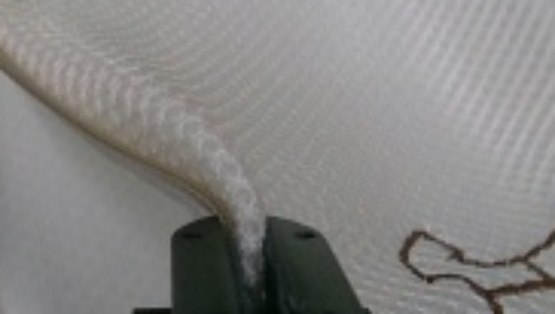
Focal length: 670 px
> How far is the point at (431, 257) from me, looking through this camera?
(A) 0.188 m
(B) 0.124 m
(A) 0.188 m
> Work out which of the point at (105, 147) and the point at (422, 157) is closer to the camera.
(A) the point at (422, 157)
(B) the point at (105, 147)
(B) the point at (105, 147)
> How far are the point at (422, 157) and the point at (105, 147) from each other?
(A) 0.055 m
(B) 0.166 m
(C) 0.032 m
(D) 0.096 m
(D) 0.096 m
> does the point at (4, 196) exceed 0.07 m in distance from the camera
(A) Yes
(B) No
(A) Yes
